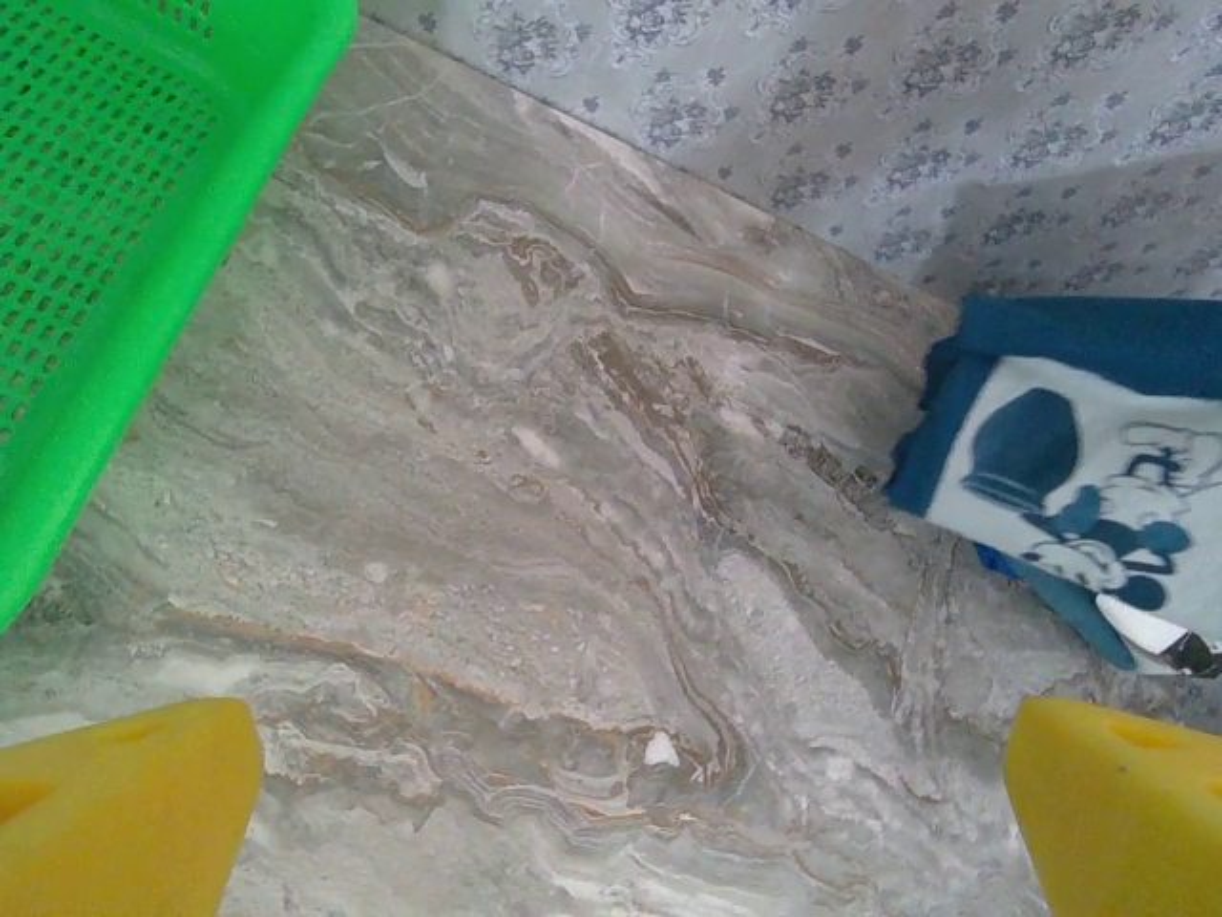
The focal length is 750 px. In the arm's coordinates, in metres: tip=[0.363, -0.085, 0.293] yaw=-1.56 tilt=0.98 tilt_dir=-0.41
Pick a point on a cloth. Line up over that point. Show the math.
Cloth: pixel (1066, 440)
Spot straight below the gripper: (289, 775)
Offset right in the picture ≈ 0.379 m
Offset up in the picture ≈ 0.185 m
Picture right, in the arm's axes = (cos(yaw), sin(yaw)) = (cos(-1.56), sin(-1.56)) = (0.011, -1.000)
Picture up, in the arm's axes = (-sin(yaw), cos(yaw)) = (1.000, 0.011)
Move = offset right × picture right + offset up × picture up = 0.379 × (0.011, -1.000) + 0.185 × (1.000, 0.011) = (0.189, -0.377) m
Target = tip + move = (0.363, -0.085) + (0.189, -0.377) = (0.552, -0.462) m
Distance to move = √(0.189² + (-0.377)²) = 0.422 m
Lined up to begin with (within 0.02 m)? 0.422 ≥ 0.02, so no
